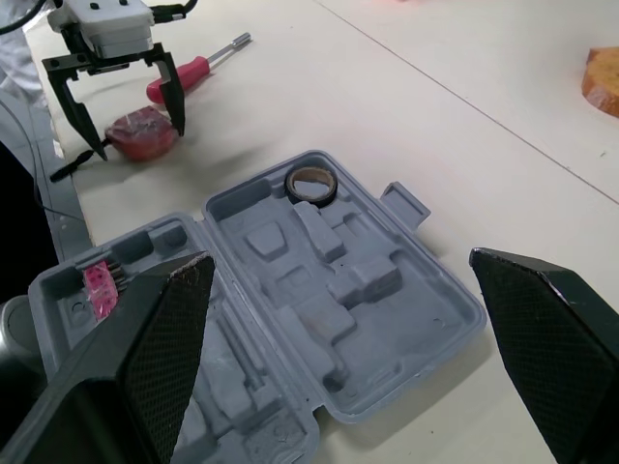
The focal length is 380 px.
<question>farther from camera: the surface at column 180, row 231 than the surface at column 208, row 148? Return a boolean.</question>
<answer>False</answer>
<question>The surface at column 343, row 165 closer than 20 cm to the lens? Return a boolean.</question>
<answer>False</answer>
<question>How far away does the surface at column 313, row 159 sit from the point where this was shot?</question>
<answer>Roughly 33.3 cm</answer>
<question>Between the surface at column 107, row 287 and the surface at column 412, row 262, what's the distance?</question>
<answer>Roughly 21.8 cm</answer>
<question>How far is the surface at column 107, row 287 from me, looking through this camera?</question>
<answer>Roughly 26.1 cm</answer>
<question>depth of the surface at column 412, row 262</question>
<answer>Roughly 27.6 cm</answer>
<question>What's the depth of the surface at column 221, row 240 in this frame?</question>
<answer>Roughly 28.6 cm</answer>
